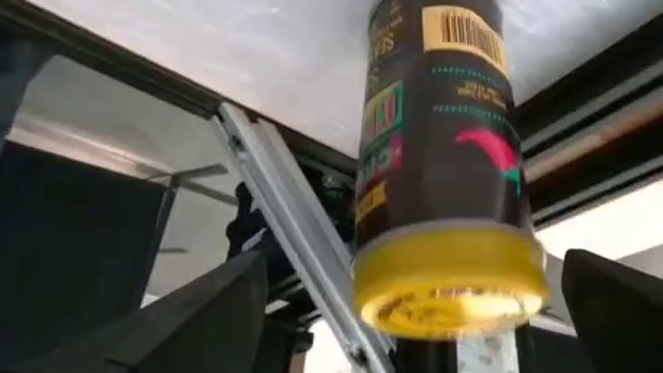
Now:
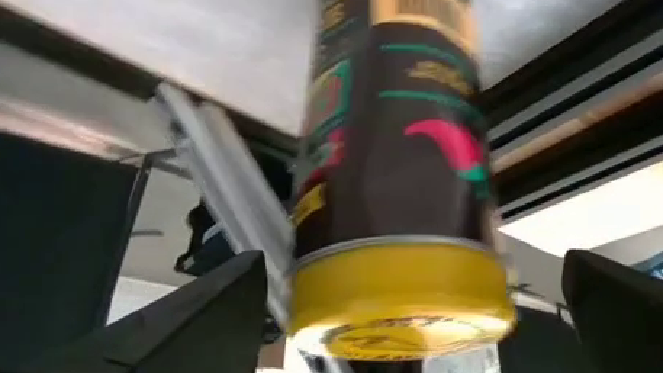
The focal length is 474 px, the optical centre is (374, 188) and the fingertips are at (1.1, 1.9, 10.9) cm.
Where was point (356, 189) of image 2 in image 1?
[414, 184]
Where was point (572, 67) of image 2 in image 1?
[592, 87]
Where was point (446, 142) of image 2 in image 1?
[488, 147]
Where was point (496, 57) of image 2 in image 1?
[526, 78]
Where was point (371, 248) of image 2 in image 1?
[426, 232]
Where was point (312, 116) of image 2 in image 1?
[371, 129]
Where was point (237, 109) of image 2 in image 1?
[287, 126]
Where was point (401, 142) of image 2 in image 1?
[451, 147]
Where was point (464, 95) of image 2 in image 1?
[501, 110]
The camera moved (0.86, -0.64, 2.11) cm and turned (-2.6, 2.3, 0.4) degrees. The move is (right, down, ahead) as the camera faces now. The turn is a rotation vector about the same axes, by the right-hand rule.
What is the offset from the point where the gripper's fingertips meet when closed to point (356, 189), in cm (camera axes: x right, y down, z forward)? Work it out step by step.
In image 1: (414, 184)
Lens distortion: small
Corrected for the turn = (414, 184) rotated by (2.6, -2.3, -0.4) degrees = (395, 162)
Disparity in x = 395 - 356 = 39 px
Pixels from centre = 395 - 374 = 21 px
Depth = (focal length * move right - pixels from centre * move ahead) / disparity = (474 * 0.86 - 21 * 2.11) / 39 = (407.64 - 44.31) / 39 = 363.33 / 39 = 9.3 cm
Right of the camera = (x - centre x) * depth / focal length = (356 - 374) * 9.3 / 474 = -0.4 cm
Down from the camera = (y - centre y) * depth / focal length = (189 - 188) * 9.3 / 474 = 0.0 cm
From the fingertips = (right, down, depth) - fingertips = (-0.4, 0.0, 9.3) - (1.1, 1.9, 10.9) = (-1.5, -1.9, -1.6) cm
Between the fingers? no
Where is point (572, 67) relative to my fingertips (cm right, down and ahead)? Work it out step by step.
In image 1: (592, 87)
Lens distortion: small
Corrected for the turn = (592, 87) rotated by (2.6, -2.3, -0.4) degrees = (571, 65)
Disparity in y = 65 - 67 = -2 px, too small to triangulate
Depth by eye ~ 16.8 cm
Right of the camera = (x - centre x) * depth / focal length = (572 - 374) * 16.8 / 474 = 7.0 cm
Down from the camera = (y - centre y) * depth / focal length = (67 - 188) * 16.8 / 474 = -4.3 cm
From the fingertips = (right, down, depth) - fingertips = (7.0, -4.3, 16.8) - (1.1, 1.9, 10.9) = (5.9, -6.2, 5.9) cm
Between the fingers? no
